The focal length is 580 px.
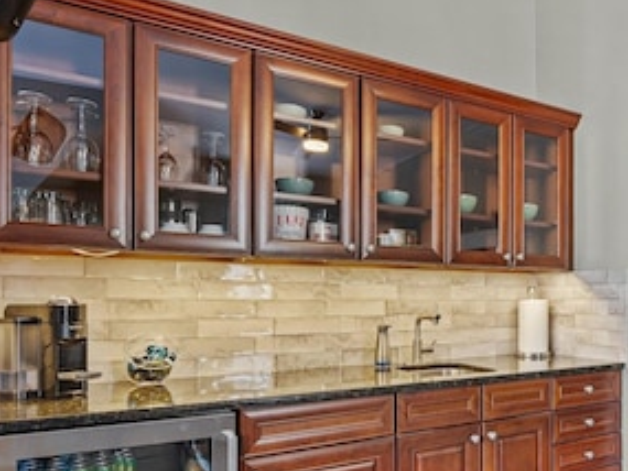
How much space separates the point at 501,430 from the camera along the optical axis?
2447 mm

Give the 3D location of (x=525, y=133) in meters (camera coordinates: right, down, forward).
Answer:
(1.13, -0.54, 3.00)

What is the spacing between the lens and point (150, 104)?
2.34 metres

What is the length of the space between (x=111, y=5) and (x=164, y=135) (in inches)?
17.3

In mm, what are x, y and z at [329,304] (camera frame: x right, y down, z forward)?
(99, 344, 2871)

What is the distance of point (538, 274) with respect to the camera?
3300 millimetres

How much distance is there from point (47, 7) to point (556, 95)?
98.8 inches

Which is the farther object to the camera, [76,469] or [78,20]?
[78,20]

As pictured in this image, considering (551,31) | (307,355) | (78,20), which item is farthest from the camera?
(551,31)

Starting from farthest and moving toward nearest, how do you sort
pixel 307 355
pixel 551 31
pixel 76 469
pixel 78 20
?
pixel 551 31
pixel 307 355
pixel 78 20
pixel 76 469

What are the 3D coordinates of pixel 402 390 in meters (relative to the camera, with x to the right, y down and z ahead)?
(0.36, 0.63, 2.28)

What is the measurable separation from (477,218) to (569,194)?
655 millimetres

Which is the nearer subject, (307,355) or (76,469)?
(76,469)

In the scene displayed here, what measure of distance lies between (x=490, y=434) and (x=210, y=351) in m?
1.27

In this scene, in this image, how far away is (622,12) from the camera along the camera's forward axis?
2.94 meters

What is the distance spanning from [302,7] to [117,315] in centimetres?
167

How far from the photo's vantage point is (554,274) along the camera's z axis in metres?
3.22

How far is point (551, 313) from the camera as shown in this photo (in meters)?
3.24

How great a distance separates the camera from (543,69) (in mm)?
3492

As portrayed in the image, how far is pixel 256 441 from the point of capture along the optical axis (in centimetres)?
205

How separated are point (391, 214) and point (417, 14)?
4.18ft

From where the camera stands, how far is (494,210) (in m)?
2.90

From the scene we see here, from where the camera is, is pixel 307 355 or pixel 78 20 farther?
pixel 307 355
